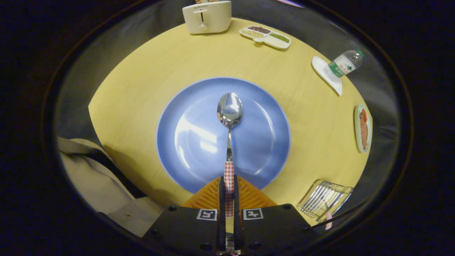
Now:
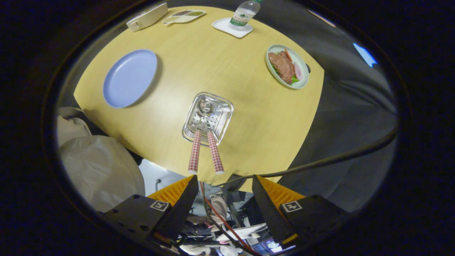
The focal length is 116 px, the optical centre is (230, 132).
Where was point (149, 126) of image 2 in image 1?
hidden
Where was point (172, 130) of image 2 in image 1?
hidden
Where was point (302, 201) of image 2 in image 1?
on the gripper
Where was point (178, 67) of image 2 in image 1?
[304, 131]
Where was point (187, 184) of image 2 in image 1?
on the gripper
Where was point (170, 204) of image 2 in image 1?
on the gripper
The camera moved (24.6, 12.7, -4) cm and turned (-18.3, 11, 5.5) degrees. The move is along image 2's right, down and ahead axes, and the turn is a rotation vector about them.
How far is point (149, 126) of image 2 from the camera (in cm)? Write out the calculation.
Match in image 1: hidden, so can't triangulate
Estimated depth ≈ 27.3 cm
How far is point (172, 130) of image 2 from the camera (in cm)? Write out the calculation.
Match in image 1: hidden, so can't triangulate
Estimated depth ≈ 29.1 cm
